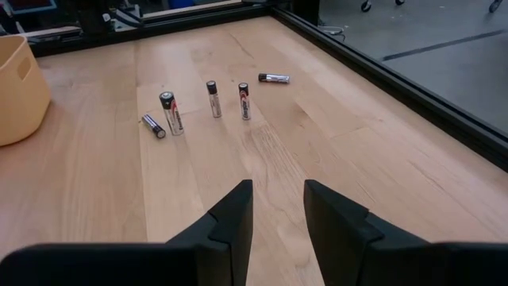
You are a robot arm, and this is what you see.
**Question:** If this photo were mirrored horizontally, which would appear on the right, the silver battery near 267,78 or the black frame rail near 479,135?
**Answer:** the silver battery

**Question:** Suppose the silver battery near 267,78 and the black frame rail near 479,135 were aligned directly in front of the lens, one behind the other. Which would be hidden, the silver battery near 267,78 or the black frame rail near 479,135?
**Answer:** the silver battery

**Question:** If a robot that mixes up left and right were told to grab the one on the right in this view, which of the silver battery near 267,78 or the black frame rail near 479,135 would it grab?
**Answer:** the silver battery

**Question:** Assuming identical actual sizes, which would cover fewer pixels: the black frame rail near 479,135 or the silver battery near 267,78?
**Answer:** the silver battery

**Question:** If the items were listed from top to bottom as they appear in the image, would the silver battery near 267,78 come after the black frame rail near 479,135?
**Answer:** no

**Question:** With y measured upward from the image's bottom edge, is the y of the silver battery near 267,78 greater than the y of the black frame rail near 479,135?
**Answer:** yes

